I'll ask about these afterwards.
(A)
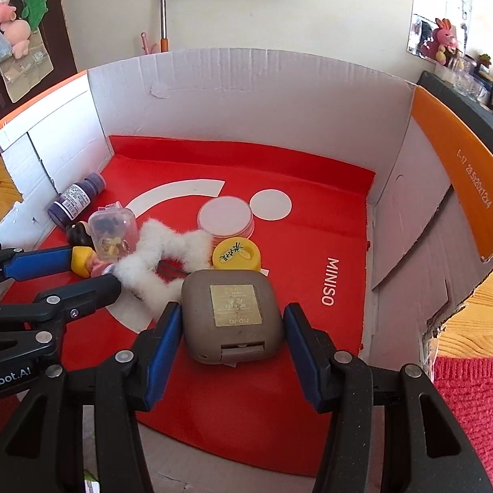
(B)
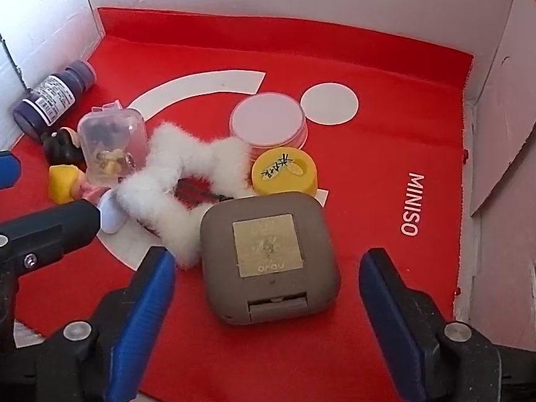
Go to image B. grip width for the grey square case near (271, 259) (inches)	1.9
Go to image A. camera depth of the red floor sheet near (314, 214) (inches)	7.0
